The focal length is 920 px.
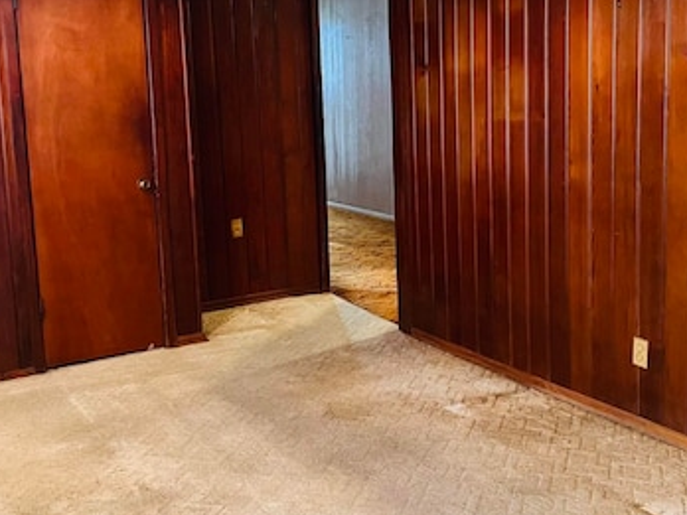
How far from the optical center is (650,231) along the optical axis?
11.1 ft

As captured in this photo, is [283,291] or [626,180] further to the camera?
[283,291]

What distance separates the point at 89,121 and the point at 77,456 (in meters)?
1.70

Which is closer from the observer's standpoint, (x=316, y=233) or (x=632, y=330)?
(x=632, y=330)

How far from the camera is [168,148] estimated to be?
4.59 m

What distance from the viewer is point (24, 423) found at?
380 centimetres

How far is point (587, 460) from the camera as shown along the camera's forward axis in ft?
10.7

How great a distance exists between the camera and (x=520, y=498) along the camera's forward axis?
9.83ft

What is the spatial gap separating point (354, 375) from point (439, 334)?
24.4 inches

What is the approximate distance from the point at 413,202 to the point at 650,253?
5.20 feet

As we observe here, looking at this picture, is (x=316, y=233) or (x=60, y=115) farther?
(x=316, y=233)

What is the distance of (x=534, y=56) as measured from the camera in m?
3.78

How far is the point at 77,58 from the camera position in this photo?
432 centimetres

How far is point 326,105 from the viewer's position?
9418mm

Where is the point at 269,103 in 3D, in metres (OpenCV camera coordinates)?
(-0.45, -0.94, 5.55)

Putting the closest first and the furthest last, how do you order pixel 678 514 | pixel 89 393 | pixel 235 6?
pixel 678 514 → pixel 89 393 → pixel 235 6

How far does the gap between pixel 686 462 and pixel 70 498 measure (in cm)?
211

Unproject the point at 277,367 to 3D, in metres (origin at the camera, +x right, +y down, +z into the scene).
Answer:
(-0.31, 0.52, 4.38)

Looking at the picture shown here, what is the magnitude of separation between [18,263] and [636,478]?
288cm

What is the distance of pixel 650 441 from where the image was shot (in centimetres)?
341

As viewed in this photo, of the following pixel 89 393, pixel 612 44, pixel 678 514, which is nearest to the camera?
pixel 678 514

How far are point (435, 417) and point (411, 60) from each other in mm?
1838

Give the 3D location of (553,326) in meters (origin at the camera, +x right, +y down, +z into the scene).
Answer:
(0.89, 0.29, 3.89)
